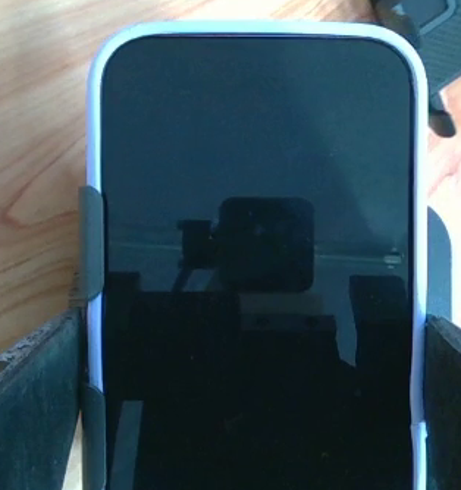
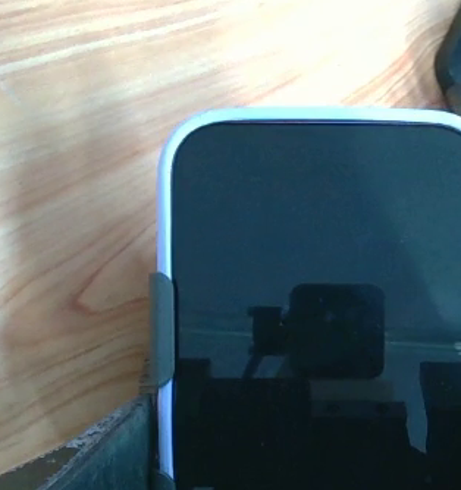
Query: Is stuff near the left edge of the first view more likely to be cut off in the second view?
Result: No.
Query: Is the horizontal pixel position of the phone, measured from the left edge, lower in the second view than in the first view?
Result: No.
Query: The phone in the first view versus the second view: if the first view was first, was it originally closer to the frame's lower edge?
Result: No.
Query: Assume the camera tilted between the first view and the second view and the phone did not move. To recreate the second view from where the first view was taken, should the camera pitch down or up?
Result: Up.
